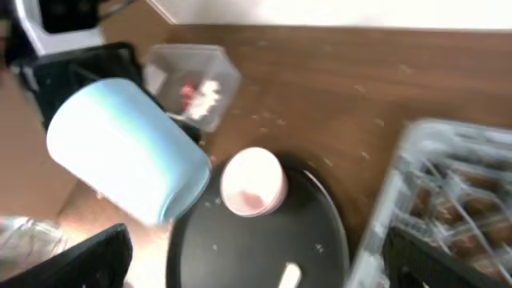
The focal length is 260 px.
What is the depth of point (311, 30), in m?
0.586
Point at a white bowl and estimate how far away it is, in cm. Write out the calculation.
Location: (253, 180)
Edges: (237, 153), (267, 213)
Apparent size = sqrt((267 - 237)**2 + (213 - 153)**2) = 67 px
Physical size ~ 12.2 cm
Distance from the camera = focal length * physical size / apparent size = 260 * 12.2 / 67 = 47.3 cm
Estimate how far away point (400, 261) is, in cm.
8.3
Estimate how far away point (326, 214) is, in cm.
40.7
